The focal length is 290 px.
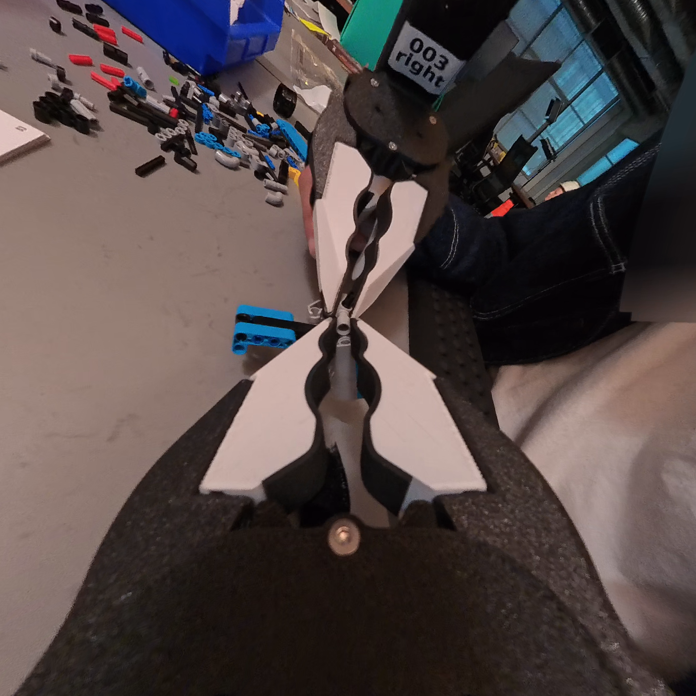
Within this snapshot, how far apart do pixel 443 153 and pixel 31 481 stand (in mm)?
260

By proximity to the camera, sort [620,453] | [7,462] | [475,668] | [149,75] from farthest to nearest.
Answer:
[149,75], [620,453], [7,462], [475,668]

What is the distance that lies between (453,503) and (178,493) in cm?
5.8

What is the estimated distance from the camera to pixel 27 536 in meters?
0.095

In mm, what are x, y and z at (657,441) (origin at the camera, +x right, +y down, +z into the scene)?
(234, 71, 220)

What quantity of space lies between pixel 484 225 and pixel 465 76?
6.036 metres

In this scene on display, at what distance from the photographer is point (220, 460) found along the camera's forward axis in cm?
6.9

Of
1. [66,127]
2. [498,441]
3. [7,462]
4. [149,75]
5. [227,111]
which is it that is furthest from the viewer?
[227,111]

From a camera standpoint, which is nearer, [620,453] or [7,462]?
[7,462]

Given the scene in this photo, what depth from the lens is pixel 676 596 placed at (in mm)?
190

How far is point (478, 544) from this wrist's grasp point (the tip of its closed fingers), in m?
0.115

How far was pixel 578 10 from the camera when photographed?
4148mm

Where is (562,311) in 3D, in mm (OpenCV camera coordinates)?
(227, -38, 310)

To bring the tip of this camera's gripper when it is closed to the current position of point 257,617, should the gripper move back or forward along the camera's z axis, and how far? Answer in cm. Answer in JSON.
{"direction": "back", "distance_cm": 11.0}

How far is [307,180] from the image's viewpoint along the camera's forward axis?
0.225 meters

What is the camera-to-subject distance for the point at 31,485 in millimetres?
101

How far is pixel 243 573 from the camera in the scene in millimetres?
47

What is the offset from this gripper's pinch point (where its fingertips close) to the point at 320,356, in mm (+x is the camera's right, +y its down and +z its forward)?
(-10, 18, -48)

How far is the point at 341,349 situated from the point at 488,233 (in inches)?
13.31

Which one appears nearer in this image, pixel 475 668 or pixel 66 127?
pixel 475 668

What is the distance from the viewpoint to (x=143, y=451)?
0.124 meters

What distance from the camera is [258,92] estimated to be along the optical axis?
15.34 inches

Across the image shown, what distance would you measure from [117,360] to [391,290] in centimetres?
25.2

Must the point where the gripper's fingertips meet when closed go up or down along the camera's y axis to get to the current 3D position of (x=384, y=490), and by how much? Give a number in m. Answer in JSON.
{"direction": "down", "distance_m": 0.050}

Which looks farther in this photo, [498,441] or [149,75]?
[149,75]

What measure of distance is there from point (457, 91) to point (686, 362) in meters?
1.318

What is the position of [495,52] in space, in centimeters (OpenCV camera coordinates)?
(234.5, -469.8, 464.6)
